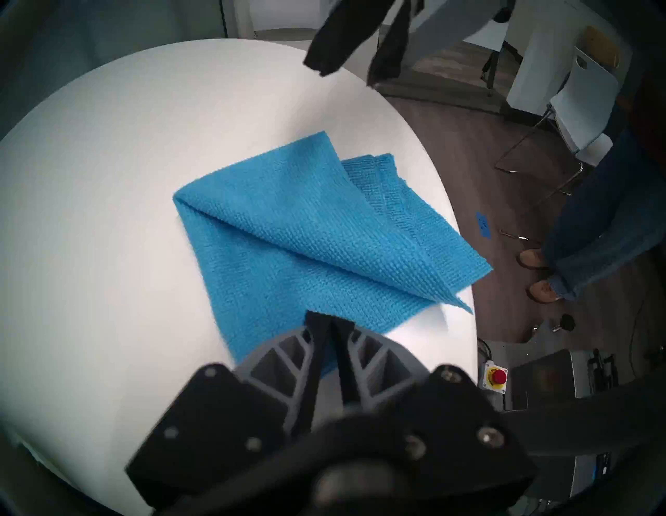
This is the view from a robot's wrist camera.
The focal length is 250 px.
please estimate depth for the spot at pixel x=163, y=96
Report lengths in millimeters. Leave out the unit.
261
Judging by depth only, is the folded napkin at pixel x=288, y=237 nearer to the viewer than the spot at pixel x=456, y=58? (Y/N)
Y
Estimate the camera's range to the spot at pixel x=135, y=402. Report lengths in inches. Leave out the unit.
3.9
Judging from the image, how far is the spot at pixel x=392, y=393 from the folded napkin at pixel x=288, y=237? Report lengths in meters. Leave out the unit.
0.087
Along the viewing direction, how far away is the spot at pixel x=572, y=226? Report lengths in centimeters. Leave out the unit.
77.1
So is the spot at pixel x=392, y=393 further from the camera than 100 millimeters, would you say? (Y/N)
N
